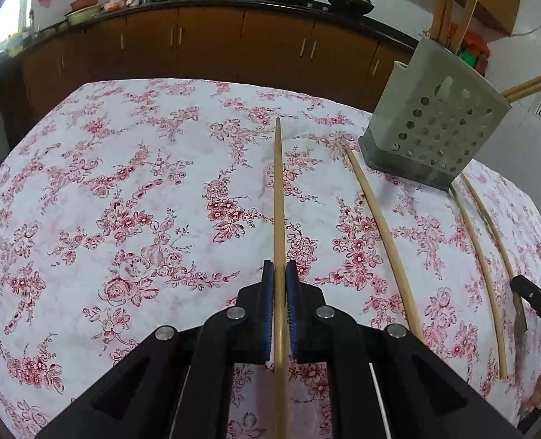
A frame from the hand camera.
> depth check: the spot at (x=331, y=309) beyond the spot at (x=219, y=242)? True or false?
false
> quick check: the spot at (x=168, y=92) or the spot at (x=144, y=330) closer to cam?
Closer: the spot at (x=144, y=330)
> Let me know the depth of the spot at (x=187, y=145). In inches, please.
Around 7.4 inches.
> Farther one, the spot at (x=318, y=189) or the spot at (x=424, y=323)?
The spot at (x=318, y=189).
